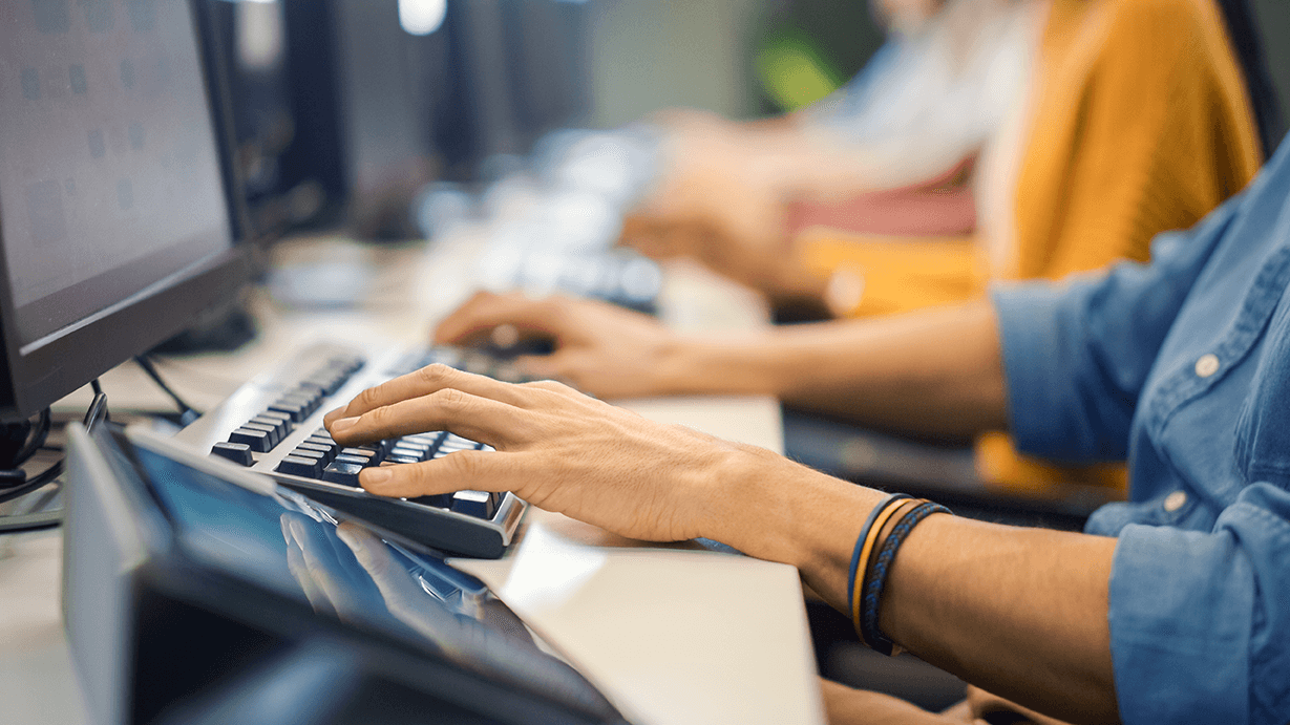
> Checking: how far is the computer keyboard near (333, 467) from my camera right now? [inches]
Approx. 20.0 in
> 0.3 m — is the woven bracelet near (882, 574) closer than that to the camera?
No
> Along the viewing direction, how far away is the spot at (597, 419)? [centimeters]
Approx. 55.5 cm
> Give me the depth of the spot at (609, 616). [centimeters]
Approx. 46.3 cm
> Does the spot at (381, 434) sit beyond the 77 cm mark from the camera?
No
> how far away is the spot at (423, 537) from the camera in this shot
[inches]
Approx. 19.8 in
